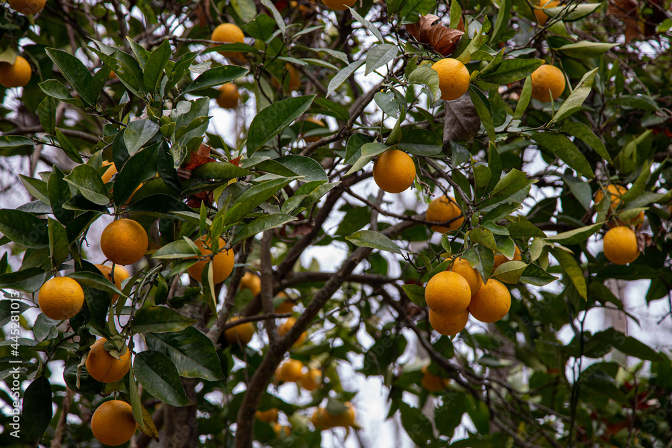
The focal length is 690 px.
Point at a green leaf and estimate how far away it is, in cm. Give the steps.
Position in the image: (189, 352)
Edges: (148, 333), (223, 373)
Size in the image = √((223 − 148)² + (373 − 333)²) = 85 px
True size ≈ 13.0 cm
Distance from the camera = focal length × true size / size in the image = 690 × 13.0 / 85 = 105.5 cm
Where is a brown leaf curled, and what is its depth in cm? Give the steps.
Position in the image: (436, 33)
Edges: (407, 25), (459, 41)
Size in the image = √((459 − 407)² + (41 − 25)²) = 54 px
True size ≈ 8.9 cm
Distance from the camera = focal length × true size / size in the image = 690 × 8.9 / 54 = 113.7 cm
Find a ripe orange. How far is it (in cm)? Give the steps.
Position in the image: (218, 262)
Edges: (192, 257), (233, 264)
Size in the image = √((233 − 192)² + (264 − 257)²) = 42 px
True size ≈ 6.2 cm
Distance from the camera = focal length × true size / size in the image = 690 × 6.2 / 42 = 101.9 cm
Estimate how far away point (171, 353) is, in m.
1.065
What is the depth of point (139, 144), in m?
0.987
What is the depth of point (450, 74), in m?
1.053
